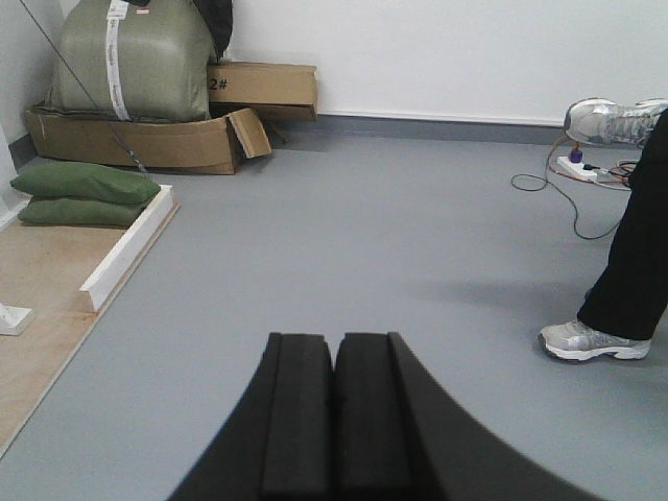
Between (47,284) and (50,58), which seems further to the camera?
(50,58)

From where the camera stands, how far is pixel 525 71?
2.50m

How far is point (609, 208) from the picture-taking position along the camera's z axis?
2.13m

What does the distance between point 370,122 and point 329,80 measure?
0.30 m

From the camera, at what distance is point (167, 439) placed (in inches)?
45.83

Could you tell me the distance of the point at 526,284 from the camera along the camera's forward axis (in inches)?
66.13

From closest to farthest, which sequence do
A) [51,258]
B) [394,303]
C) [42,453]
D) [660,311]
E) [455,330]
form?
[42,453] < [660,311] < [455,330] < [394,303] < [51,258]

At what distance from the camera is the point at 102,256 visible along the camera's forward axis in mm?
1747

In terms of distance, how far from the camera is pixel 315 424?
9.8cm

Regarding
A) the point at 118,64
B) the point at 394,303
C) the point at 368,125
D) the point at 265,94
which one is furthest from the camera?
the point at 368,125

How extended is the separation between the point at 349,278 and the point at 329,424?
159.5 cm

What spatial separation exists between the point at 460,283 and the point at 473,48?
1.33 metres

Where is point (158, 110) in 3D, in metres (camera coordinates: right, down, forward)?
(-0.713, -0.512, 2.143)

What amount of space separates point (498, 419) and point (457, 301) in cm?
43.9

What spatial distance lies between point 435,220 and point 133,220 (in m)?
1.13

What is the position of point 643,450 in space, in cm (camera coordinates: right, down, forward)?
(69.7, 48.3, 115.9)

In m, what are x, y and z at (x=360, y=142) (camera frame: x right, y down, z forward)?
(0.153, -0.481, 2.708)

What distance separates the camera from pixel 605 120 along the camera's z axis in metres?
1.22

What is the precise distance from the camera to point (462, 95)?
2.61 metres

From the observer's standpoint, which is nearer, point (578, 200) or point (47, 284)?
point (47, 284)

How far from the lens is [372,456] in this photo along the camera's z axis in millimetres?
94

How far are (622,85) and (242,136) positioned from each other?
5.958 ft

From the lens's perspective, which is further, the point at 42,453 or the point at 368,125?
the point at 368,125
